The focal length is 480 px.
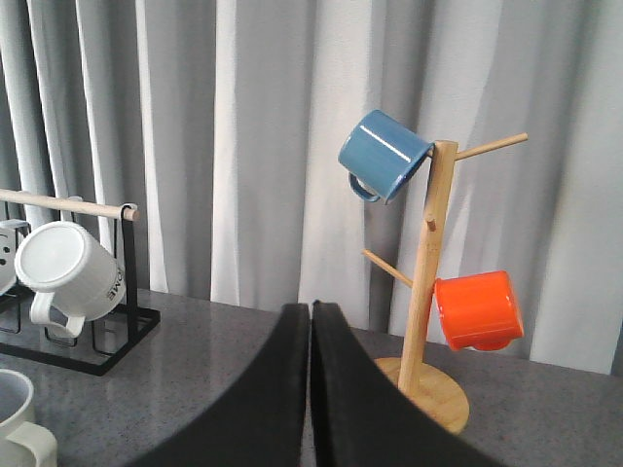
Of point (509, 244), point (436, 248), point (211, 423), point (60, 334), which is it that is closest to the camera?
point (211, 423)

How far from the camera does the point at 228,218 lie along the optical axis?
0.675 meters

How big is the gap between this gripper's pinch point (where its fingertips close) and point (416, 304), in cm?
39.7

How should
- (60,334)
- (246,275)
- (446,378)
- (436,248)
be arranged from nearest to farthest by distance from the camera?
(436,248), (60,334), (446,378), (246,275)

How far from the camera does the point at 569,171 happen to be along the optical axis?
0.558 meters

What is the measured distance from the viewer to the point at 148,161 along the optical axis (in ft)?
2.246

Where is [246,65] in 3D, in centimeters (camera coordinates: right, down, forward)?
(-7.6, -19.5, 59.9)

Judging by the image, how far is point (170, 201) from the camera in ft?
2.325

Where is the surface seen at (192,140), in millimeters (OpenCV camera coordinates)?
(-169, -119, 699)

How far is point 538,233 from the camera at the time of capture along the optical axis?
0.598m

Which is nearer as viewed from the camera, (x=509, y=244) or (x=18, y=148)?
(x=509, y=244)

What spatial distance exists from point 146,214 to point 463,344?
1.644 ft

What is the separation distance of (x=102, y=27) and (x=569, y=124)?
0.608 meters

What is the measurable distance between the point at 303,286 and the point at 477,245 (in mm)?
246

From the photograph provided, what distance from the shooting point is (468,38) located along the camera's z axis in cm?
53.4

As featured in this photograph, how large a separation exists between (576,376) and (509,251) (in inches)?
6.81

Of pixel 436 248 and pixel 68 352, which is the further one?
pixel 68 352

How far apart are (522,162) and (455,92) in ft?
0.384

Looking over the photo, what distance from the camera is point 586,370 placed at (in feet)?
2.011

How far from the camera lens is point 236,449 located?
60mm

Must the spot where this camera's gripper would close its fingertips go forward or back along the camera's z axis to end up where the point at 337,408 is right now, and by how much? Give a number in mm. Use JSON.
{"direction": "back", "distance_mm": 47}

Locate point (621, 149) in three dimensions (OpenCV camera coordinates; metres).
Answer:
(0.341, -0.079, 0.526)

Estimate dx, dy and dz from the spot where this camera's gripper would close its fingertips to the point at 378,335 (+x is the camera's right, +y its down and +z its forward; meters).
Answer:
(0.094, 0.125, 0.548)

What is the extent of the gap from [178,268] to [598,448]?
57.9cm

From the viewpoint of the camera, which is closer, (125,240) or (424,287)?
(424,287)

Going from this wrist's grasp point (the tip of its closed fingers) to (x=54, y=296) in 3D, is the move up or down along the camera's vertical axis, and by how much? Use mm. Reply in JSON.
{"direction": "down", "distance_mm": 43}

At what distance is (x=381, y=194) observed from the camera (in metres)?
0.463
